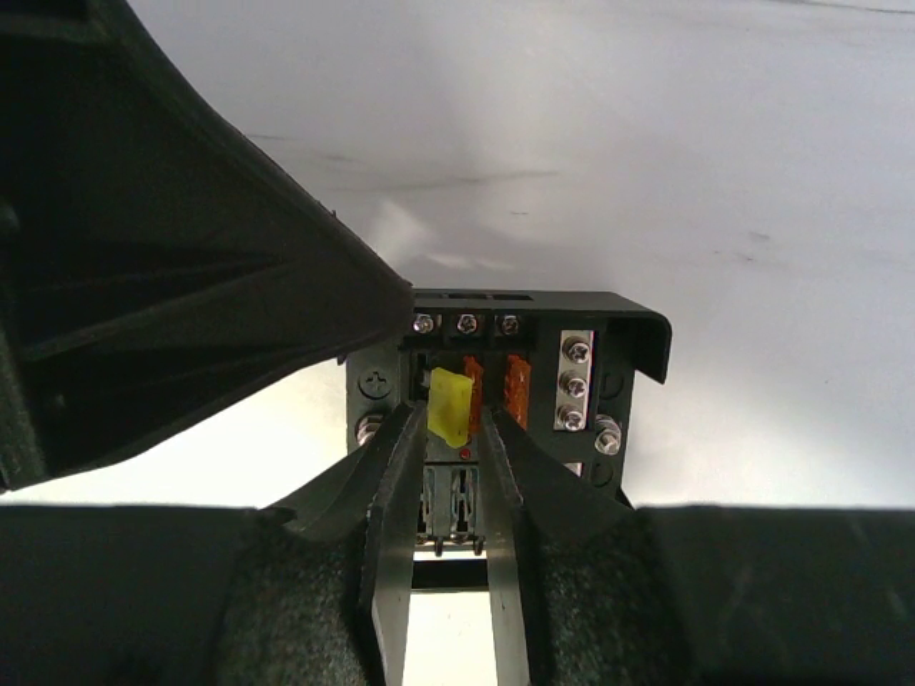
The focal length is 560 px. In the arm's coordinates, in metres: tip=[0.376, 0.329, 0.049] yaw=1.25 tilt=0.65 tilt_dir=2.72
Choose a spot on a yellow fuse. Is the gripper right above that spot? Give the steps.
Yellow fuse: at (449, 389)
Spot straight below the gripper: (439, 410)
Gap right in the image: about 0.003 m
Gap up in the image: about 0.006 m
Image right, in the arm's axes = (cos(yaw), sin(yaw)) = (cos(1.25), sin(1.25)) = (0.315, 0.949)
Image up, in the arm's axes = (-sin(yaw), cos(yaw)) = (-0.949, 0.315)
Move = gap right * image right + gap up * image up = 0.003 * (0.315, 0.949) + 0.006 * (-0.949, 0.315) = (-0.005, 0.005) m
Goal = tip + move = (0.376, 0.329) + (-0.005, 0.005) = (0.371, 0.334) m
Length of the move = sqrt((-0.005)^2 + 0.005^2) = 0.007 m
Lined up (within 0.02 m)? 0.007 < 0.02, so yes
